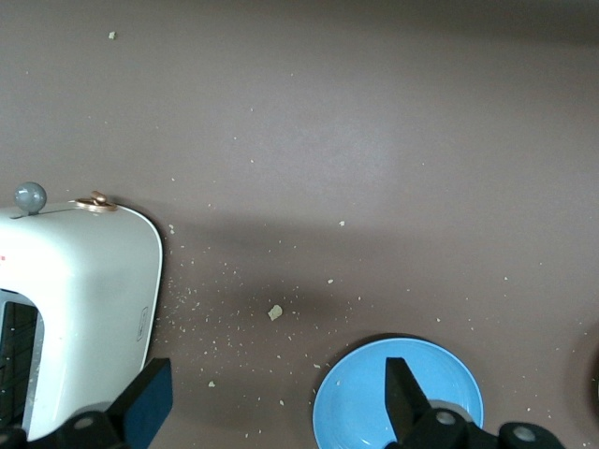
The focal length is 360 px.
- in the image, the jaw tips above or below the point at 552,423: above
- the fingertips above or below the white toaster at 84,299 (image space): below
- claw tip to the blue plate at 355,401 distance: 319 mm
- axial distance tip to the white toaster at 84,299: 113 mm
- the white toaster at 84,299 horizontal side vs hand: left
